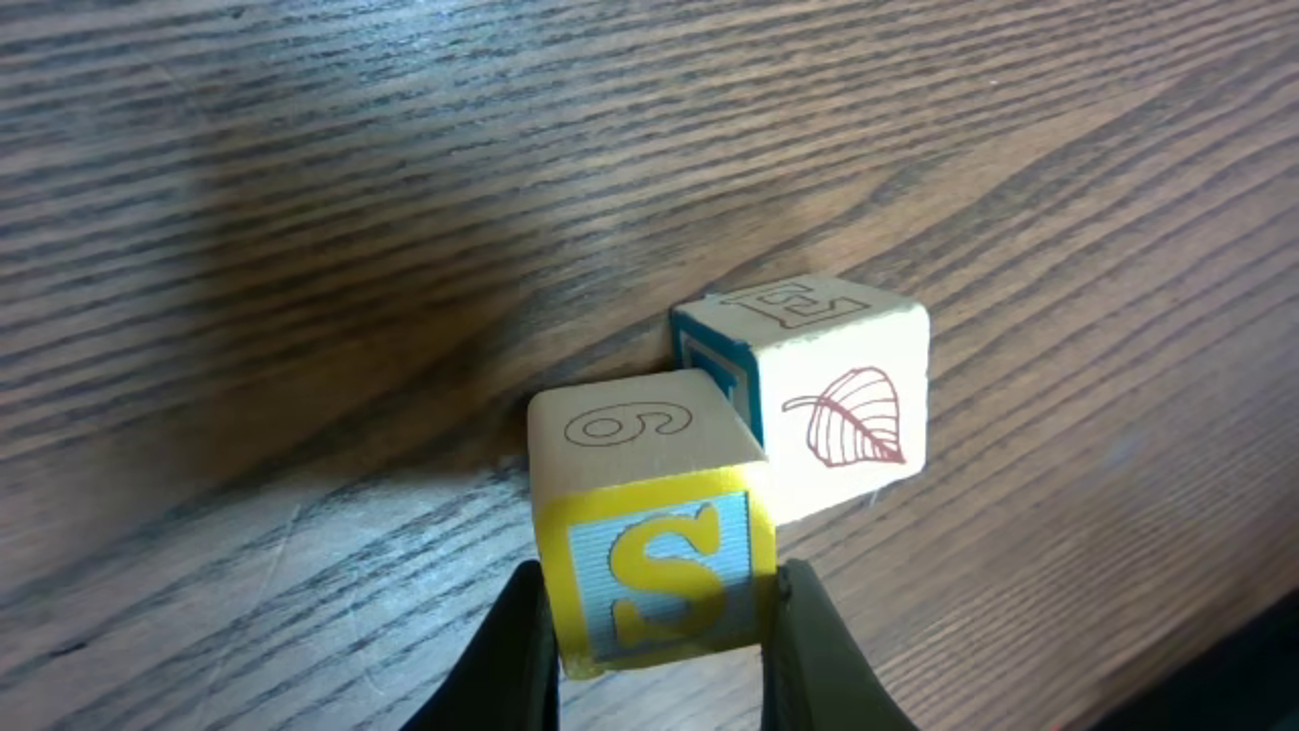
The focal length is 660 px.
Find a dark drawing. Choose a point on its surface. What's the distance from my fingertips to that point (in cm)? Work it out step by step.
Where the fingertips would meet: pixel (644, 600), depth: about 9.5 cm
Dark drawing: pixel (611, 425), depth: about 9.3 cm
Forward = object depth - fingertip depth = 9.3 - 9.5 = -0.2 cm
Right of the fingertips: about -0.5 cm
Down from the fingertips: about -2.6 cm
Total distance = sqrt(forward^2 + right^2 + down^2) = sqrt((-0.2)^2 + (-0.5)^2 + (-2.6)^2) = 2.7 cm
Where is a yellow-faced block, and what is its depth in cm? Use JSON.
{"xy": [656, 535], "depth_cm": 7.9}
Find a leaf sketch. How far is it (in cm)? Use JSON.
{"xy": [855, 407], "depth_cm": 9.7}
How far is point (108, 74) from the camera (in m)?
0.078
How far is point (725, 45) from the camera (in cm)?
10.5
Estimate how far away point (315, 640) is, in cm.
10.9
